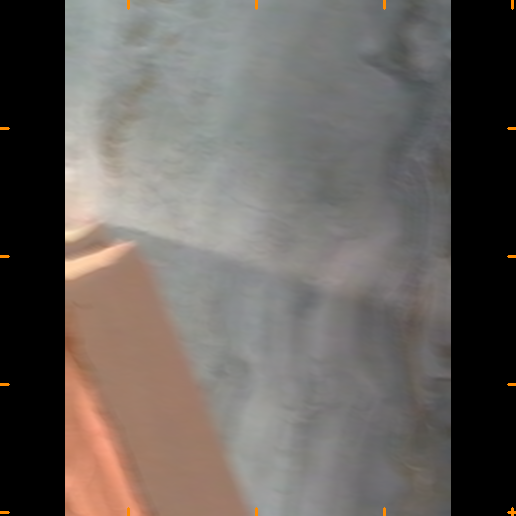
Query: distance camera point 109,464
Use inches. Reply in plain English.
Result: Depth: 4.3 inches.
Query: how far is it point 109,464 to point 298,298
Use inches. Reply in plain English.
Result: Approximately 4.8 inches.
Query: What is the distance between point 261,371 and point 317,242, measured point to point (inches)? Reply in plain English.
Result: Somewhere around 1.9 inches.
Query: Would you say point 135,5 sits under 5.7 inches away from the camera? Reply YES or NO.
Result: NO.
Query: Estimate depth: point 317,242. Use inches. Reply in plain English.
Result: Looks like 8.8 inches.
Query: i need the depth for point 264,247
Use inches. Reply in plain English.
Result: I'd estimate 8.7 inches.
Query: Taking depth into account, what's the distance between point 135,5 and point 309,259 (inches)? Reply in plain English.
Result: Roughly 3.8 inches.
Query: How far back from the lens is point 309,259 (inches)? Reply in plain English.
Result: Depth: 8.8 inches.
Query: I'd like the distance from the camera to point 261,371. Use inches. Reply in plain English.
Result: Around 8.9 inches.
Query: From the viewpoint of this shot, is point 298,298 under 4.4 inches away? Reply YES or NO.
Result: NO.
